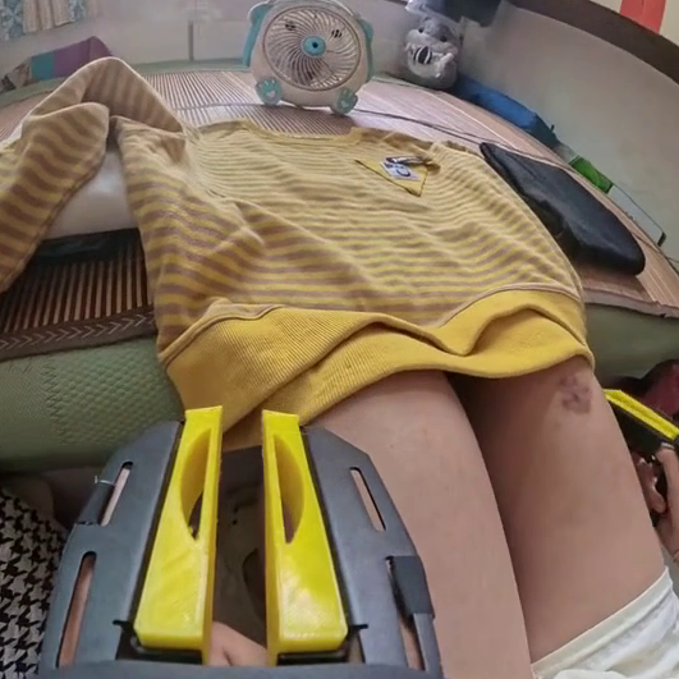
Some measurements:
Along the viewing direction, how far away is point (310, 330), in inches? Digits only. 12.0
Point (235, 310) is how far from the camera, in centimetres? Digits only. 31.4
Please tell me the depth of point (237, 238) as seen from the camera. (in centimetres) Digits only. 40.6
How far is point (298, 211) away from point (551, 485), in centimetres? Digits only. 48.0
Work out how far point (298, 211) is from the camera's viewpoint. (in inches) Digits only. 21.4
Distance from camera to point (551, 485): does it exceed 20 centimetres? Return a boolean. True
